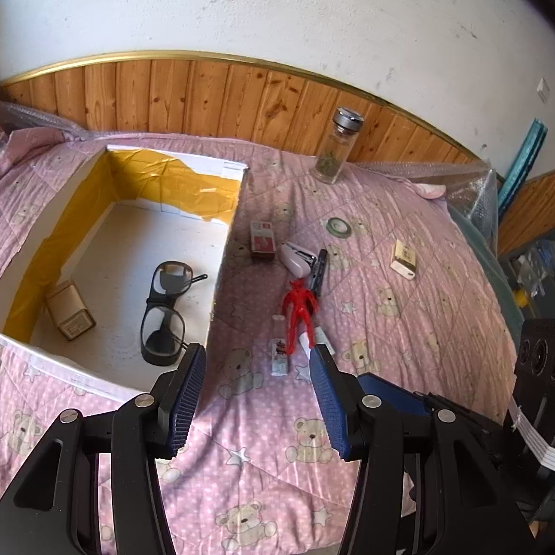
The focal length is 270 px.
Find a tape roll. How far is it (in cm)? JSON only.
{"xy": [338, 227], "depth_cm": 49.9}
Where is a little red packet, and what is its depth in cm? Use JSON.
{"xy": [262, 240], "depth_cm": 41.0}
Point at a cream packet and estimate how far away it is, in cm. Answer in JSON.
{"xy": [405, 258], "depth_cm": 45.9}
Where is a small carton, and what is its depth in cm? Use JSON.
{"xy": [70, 312], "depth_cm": 24.5}
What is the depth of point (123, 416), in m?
0.067
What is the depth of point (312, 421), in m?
0.283
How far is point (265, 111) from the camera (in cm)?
56.8
